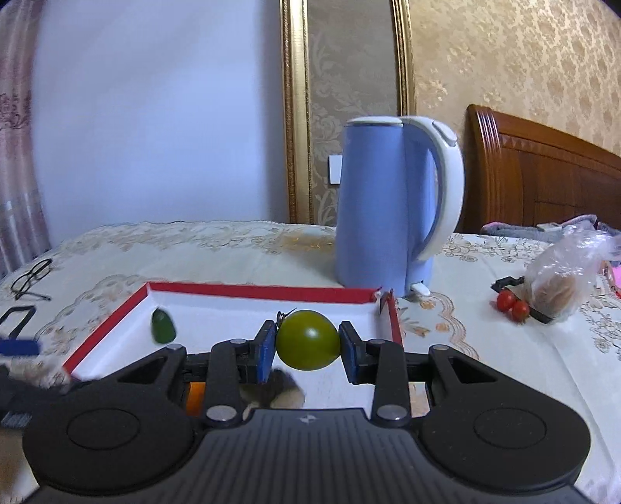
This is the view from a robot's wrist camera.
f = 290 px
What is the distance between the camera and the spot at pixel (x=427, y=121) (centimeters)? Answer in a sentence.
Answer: The range from the camera to the spot at pixel (x=427, y=121) is 27.1 cm.
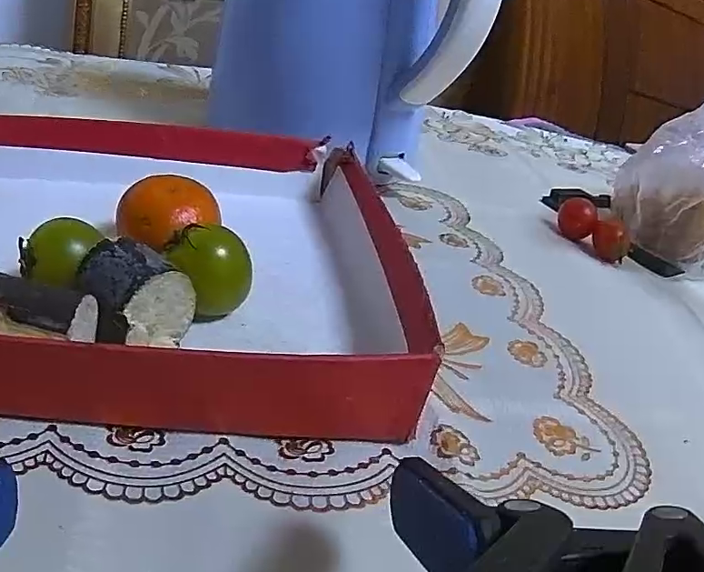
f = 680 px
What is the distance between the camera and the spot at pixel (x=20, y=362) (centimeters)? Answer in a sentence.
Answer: The range from the camera to the spot at pixel (x=20, y=362) is 16.8 cm.
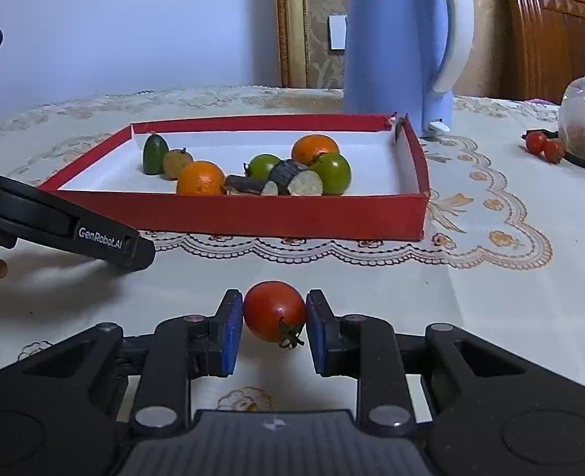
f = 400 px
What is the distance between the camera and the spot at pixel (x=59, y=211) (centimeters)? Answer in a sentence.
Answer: The range from the camera to the spot at pixel (x=59, y=211) is 13.0 cm.
